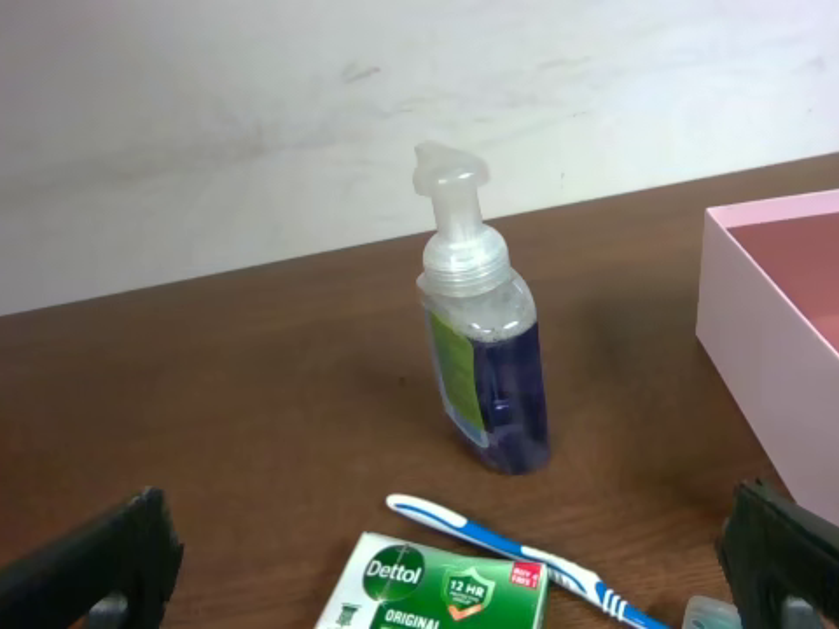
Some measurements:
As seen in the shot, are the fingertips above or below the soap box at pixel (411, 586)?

Above

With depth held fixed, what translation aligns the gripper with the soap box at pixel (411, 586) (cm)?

Left 1.7 cm and down 13.2 cm

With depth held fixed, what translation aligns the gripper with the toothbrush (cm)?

Right 5.5 cm and down 13.9 cm

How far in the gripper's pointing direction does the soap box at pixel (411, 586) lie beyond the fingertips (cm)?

Approximately 9.1 cm

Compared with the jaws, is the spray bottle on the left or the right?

Right

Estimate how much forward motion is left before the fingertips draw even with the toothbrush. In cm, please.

Approximately 10.0 cm

